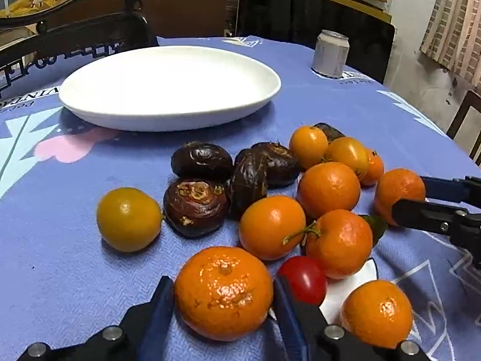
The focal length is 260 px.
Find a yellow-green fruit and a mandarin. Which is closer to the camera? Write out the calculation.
Yellow-green fruit: at (128, 217), depth: about 13.0 cm
Mandarin: at (223, 287), depth: about 10.6 cm
Compare the depths: 10.6 < 13.0
Closer: mandarin
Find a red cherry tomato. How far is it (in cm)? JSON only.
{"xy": [307, 279], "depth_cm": 12.3}
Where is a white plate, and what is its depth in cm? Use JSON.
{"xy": [159, 87], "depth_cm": 29.4}
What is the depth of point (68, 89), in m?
0.23
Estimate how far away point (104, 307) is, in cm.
12.4
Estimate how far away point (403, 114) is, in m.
0.35
